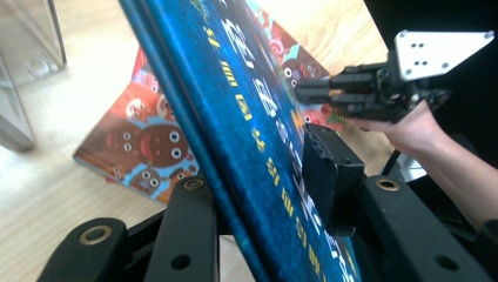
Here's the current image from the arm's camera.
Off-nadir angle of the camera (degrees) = 31
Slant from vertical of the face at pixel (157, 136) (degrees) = 90
